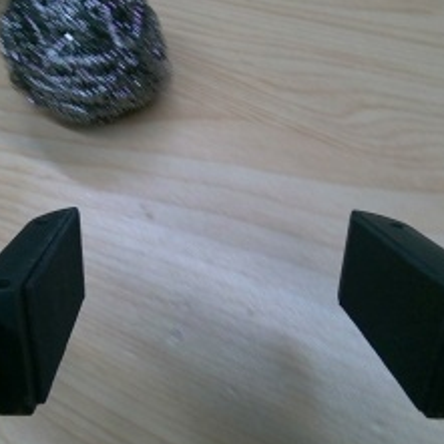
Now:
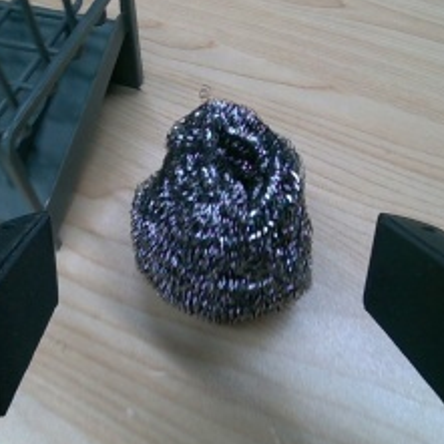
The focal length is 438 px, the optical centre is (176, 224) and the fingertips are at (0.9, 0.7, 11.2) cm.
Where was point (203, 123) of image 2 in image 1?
out of view
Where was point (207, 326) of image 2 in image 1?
[86, 139]
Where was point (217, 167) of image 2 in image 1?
out of view
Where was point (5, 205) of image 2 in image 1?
out of view
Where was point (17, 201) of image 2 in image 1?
out of view
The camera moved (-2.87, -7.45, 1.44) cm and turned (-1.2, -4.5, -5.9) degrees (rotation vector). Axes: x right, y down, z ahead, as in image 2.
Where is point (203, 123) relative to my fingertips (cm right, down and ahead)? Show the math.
Match in image 1: out of view, so can't triangulate
Depth by eye: about 14.0 cm
Right of the camera = (x - centre x) * depth / focal length = (203 - 176) * 14.0 / 438 = 0.9 cm
Down from the camera = (y - centre y) * depth / focal length = (123 - 224) * 14.0 / 438 = -3.2 cm
Offset = (right, down, depth) - fingertips = (0.9, -3.2, 14.0) - (0.9, 0.7, 11.2) = (0.0, -3.9, 2.8) cm
Between the fingers? no
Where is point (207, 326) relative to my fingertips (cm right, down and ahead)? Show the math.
Match in image 1: (86, 139)
Lens distortion: small
With the camera's turn undone = (86, 139) rotated by (1.2, 4.5, 5.9) degrees = (131, 124)
Shift in y = 124 - 326 = -202 px
Pixels from centre = 124 - 224 = -100 px
Depth = (focal length * move down - pixels from centre * move ahead) / shift = (438 * (-7.45) - (-100) * 1.44) / (-202) = (-3263.1 - (-144)) / (-202) = -3119.1 / (-202) = 15.4 cm
Right of the camera = (x - centre x) * depth / focal length = (207 - 176) * 15.4 / 438 = 1.1 cm
Down from the camera = (y - centre y) * depth / focal length = (326 - 224) * 15.4 / 438 = 3.6 cm
Offset = (right, down, depth) - fingertips = (1.1, 3.6, 15.4) - (0.9, 0.7, 11.2) = (0.2, 2.9, 4.2) cm
Between the fingers? no
